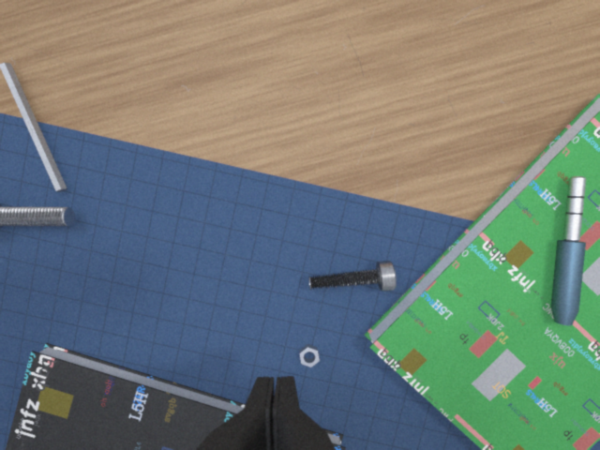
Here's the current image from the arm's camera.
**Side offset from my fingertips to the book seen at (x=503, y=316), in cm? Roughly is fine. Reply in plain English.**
In the left-right direction, the book seen at (x=503, y=316) is displaced from the claw by 11 cm right.

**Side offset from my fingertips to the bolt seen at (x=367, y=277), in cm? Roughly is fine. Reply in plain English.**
In the left-right direction, the bolt seen at (x=367, y=277) is displaced from the claw by 4 cm right.

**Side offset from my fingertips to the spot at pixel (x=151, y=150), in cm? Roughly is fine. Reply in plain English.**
In the left-right direction, the spot at pixel (x=151, y=150) is displaced from the claw by 7 cm left.

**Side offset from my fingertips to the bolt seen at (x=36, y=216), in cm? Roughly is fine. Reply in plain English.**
In the left-right direction, the bolt seen at (x=36, y=216) is displaced from the claw by 12 cm left.

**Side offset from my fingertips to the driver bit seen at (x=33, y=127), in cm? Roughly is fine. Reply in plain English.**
In the left-right direction, the driver bit seen at (x=33, y=127) is displaced from the claw by 13 cm left.

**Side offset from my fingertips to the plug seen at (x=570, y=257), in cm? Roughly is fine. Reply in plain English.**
In the left-right direction, the plug seen at (x=570, y=257) is displaced from the claw by 13 cm right.

